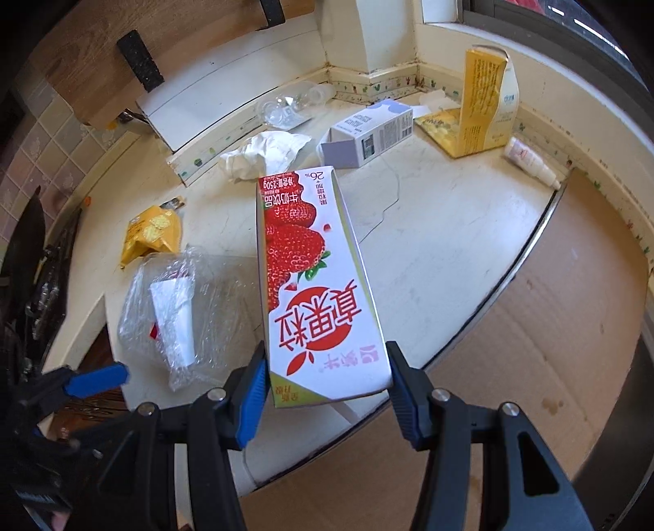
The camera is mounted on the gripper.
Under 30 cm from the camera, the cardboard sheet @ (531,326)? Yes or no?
yes

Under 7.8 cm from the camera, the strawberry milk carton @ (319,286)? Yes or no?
no

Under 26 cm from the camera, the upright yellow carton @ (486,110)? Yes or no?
yes

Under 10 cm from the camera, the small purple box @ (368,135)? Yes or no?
no

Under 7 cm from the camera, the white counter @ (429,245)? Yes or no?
no

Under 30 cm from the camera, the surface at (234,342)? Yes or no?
yes

